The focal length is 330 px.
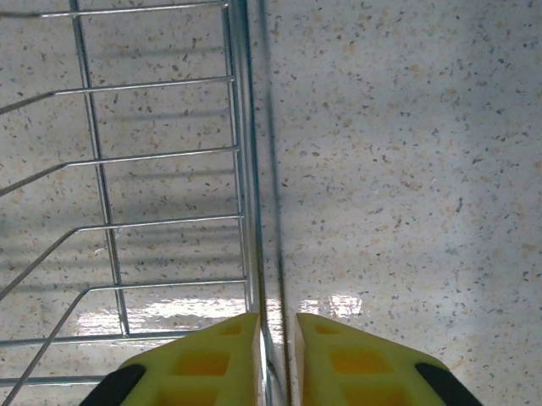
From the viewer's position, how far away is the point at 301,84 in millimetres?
165

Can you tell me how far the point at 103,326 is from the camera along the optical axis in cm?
19.2

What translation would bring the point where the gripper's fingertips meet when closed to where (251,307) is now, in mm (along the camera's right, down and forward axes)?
(-13, 21, 91)

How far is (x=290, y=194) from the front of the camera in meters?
0.175

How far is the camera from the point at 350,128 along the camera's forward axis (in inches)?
6.61

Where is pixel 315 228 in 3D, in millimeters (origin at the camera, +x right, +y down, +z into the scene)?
(23, 12, 178)

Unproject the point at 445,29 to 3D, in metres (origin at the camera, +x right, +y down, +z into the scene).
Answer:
(0.084, -0.086, 0.158)

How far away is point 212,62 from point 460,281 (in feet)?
0.574

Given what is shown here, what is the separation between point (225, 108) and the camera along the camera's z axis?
0.168m

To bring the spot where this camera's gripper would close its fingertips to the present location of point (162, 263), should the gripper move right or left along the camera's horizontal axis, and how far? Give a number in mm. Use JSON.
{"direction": "left", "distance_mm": 63}

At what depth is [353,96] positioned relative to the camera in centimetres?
16.5

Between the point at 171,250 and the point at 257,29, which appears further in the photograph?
the point at 171,250

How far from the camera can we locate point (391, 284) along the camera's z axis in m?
0.182

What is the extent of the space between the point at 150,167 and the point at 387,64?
131mm

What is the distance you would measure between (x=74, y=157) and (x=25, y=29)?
6.6 centimetres

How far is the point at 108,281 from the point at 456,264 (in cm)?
19.3

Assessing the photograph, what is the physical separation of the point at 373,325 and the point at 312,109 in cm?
12.3

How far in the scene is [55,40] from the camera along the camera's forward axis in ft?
0.540

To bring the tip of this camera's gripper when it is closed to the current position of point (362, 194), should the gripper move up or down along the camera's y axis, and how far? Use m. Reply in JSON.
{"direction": "up", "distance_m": 0.041}

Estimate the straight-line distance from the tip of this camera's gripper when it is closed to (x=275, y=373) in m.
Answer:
0.117

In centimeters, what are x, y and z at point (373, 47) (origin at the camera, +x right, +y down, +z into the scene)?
(5.0, -7.8, 16.1)

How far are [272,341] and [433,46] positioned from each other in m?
0.177

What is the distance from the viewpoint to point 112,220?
7.10 inches
